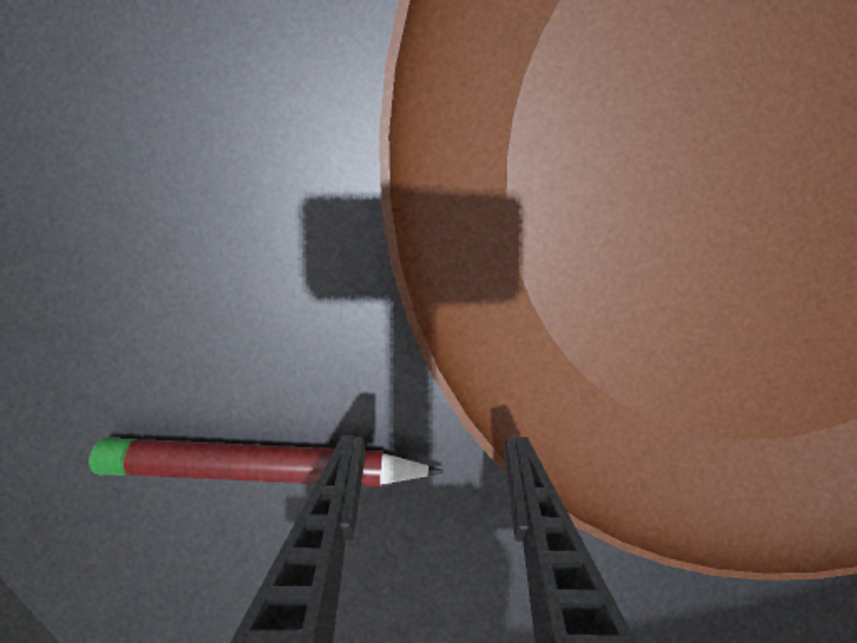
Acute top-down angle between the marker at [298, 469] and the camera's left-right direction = 3 deg
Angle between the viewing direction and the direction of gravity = 12 deg
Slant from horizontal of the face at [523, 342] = 20 deg
